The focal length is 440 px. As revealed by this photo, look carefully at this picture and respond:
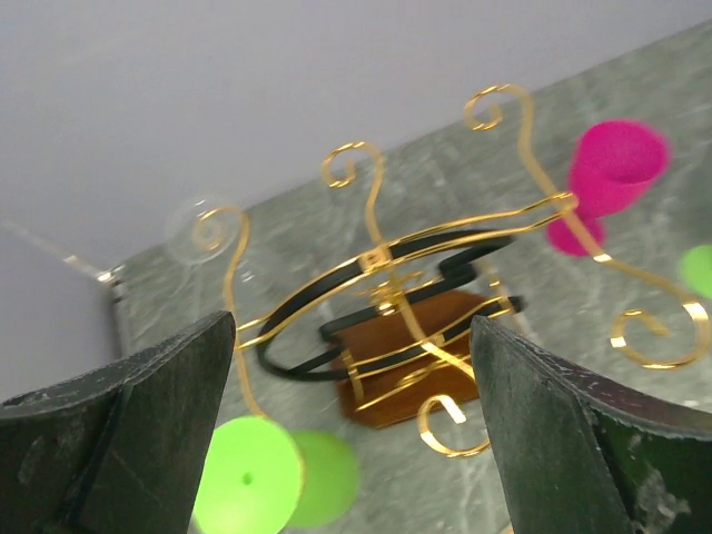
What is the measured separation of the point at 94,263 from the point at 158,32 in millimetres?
386

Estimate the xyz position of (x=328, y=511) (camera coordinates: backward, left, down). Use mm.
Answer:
(-356, 21, 199)

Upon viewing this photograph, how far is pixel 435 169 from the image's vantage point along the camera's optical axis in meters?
0.655

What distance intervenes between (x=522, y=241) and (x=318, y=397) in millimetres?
338

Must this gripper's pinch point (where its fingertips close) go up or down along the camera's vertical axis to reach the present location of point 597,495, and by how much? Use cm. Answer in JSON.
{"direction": "down", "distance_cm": 1.8}

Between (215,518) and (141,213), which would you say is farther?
(141,213)

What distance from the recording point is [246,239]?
0.656 m

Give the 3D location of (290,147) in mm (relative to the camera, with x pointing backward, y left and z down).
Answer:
(-611, 90, -172)

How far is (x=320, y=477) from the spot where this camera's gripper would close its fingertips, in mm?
234

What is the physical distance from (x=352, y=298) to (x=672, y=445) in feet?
1.772

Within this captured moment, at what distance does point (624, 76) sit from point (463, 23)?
0.313 m

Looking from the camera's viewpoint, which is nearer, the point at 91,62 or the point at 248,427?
the point at 248,427

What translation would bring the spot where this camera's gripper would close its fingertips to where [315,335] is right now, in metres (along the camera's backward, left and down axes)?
(-0.429, 0.053, 0.068)

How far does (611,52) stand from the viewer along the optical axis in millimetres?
677

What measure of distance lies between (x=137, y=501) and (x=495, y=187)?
0.617 m

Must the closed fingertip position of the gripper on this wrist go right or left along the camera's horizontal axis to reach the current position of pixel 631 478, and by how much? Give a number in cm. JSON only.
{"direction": "right", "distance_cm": 3.9}

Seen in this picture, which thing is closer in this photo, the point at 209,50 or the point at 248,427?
the point at 248,427

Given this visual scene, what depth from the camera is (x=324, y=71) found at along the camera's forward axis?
1.732 feet

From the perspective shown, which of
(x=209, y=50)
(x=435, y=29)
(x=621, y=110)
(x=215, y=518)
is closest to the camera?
(x=215, y=518)

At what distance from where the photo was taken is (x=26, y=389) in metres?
0.455

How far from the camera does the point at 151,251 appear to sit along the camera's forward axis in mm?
675

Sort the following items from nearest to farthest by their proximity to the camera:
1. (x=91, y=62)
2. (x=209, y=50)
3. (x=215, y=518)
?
(x=215, y=518) < (x=91, y=62) < (x=209, y=50)

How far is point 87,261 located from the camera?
648 mm

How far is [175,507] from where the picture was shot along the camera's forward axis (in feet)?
0.342

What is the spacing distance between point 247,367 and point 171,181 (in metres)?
0.268

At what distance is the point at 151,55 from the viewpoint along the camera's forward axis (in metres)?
0.431

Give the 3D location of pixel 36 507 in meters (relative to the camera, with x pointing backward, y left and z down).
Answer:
(-0.063, 0.046, 0.035)
